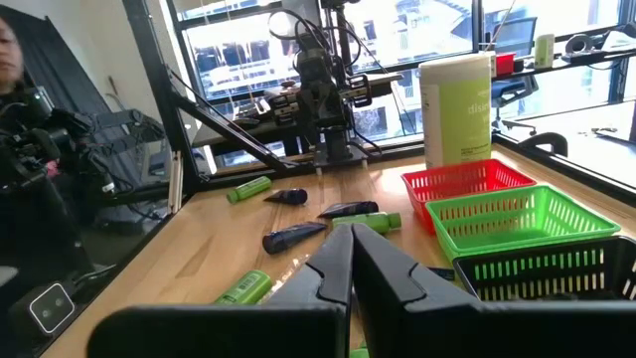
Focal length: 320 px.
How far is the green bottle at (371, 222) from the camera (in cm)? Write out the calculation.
Real span ≈ 9.6 cm
Edges: (333, 222), (400, 222)
Span in pixels = 400 - 333 = 67 px
Depth = focal length × real span / span in pixels = 320 × 9.6 / 67 = 45.9 cm
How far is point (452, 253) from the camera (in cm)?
31.0
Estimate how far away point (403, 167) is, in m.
0.692
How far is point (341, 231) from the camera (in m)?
0.097
